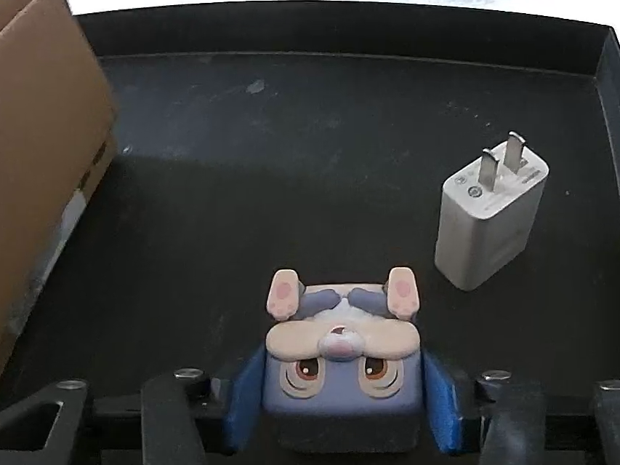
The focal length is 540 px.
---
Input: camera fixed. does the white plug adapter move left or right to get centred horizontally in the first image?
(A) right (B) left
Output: (B) left
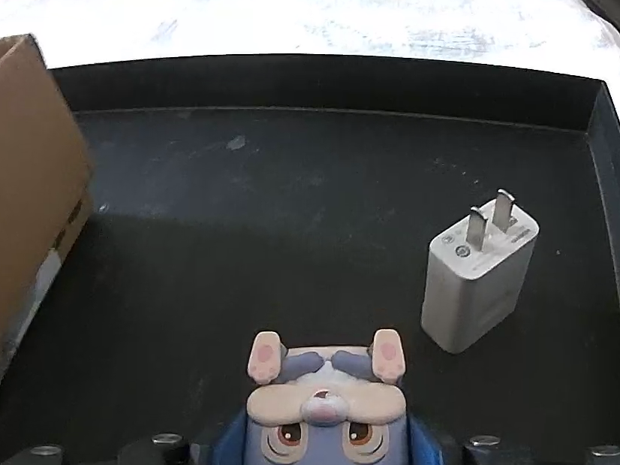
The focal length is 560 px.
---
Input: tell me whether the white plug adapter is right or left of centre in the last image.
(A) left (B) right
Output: (B) right
